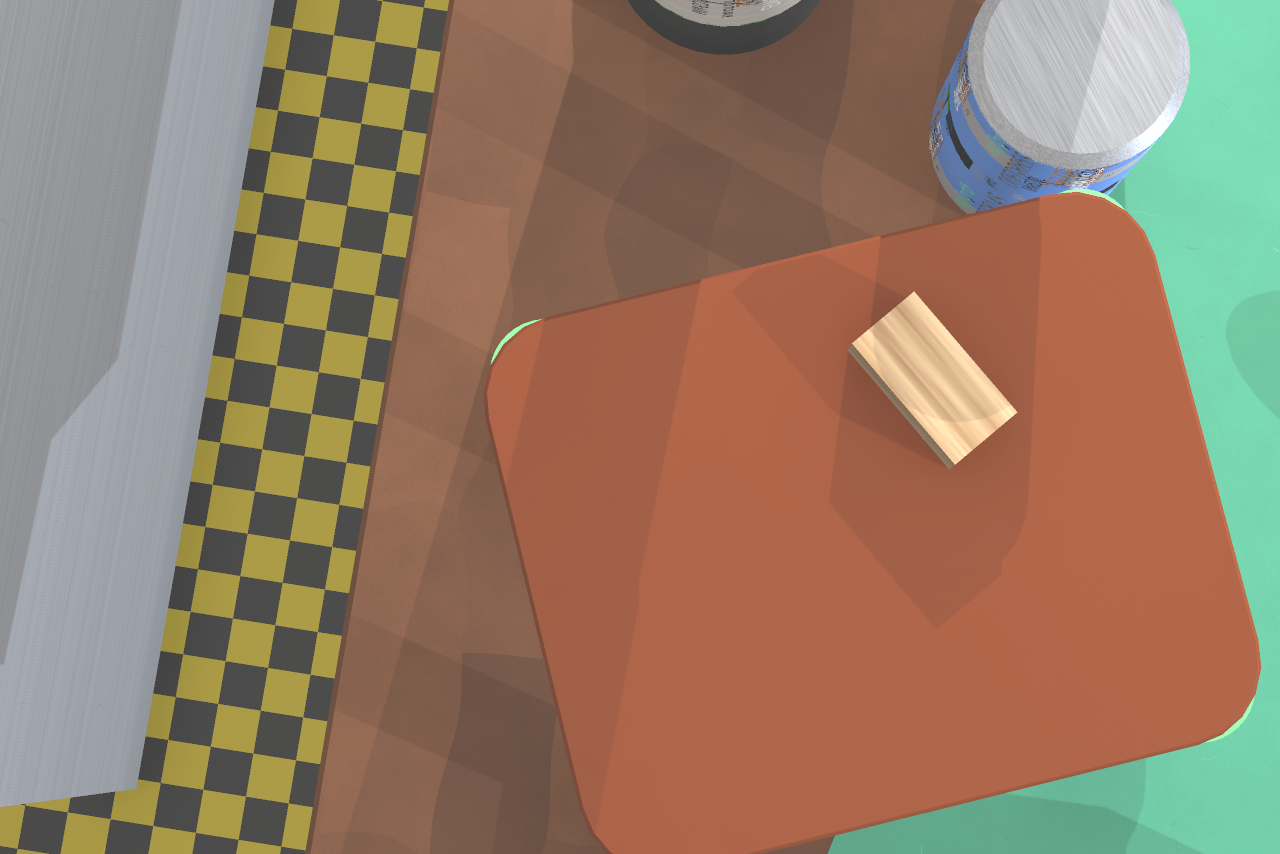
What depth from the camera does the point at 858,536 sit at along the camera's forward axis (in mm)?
743

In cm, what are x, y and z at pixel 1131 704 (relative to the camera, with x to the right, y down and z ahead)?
(12.7, 7.2, 73.9)

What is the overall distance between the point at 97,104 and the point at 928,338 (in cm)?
69.5

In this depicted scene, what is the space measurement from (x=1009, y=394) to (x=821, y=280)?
0.189 feet

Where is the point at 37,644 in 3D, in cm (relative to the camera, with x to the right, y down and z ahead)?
(-29.3, 10.6, 138.9)

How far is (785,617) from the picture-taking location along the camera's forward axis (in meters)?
0.74

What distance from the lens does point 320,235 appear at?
176.8 centimetres

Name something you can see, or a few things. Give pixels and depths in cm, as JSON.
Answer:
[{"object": "block", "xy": [931, 380], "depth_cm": 73.3}]

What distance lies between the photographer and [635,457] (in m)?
0.74

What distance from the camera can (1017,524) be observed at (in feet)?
2.44

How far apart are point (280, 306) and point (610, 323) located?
3.407 ft

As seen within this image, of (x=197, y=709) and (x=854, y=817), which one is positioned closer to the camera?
(x=854, y=817)

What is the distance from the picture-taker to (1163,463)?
29.33 inches

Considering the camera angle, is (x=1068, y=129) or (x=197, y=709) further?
(x=197, y=709)

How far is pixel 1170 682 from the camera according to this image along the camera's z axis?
739 millimetres

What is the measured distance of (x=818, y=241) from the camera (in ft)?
3.15

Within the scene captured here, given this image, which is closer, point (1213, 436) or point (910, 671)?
point (910, 671)

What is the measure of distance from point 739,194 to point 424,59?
33.37 inches
